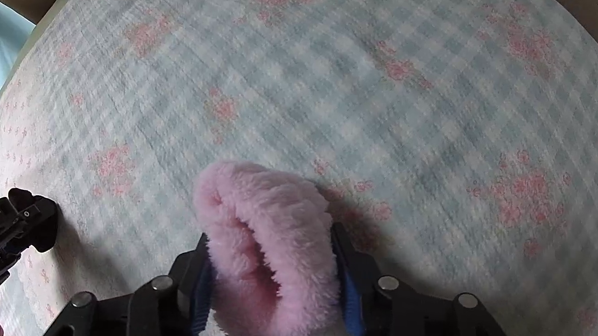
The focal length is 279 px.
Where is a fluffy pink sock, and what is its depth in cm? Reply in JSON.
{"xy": [272, 254], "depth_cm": 9.1}
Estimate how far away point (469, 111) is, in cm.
11.6
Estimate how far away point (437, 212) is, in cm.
11.3
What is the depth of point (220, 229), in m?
0.099
